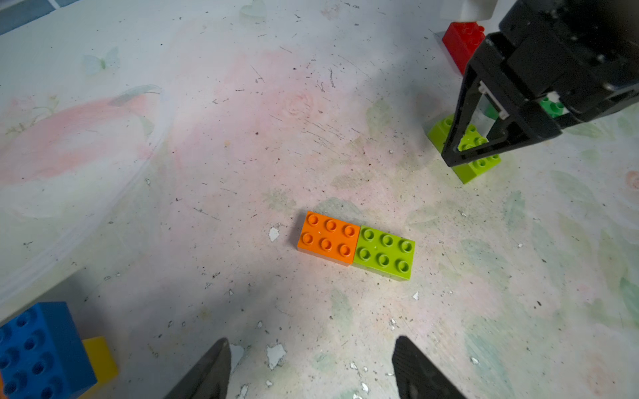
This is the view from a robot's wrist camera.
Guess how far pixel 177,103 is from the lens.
24.8 centimeters
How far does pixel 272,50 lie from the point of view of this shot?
27.2 centimeters
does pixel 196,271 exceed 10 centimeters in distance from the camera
Yes
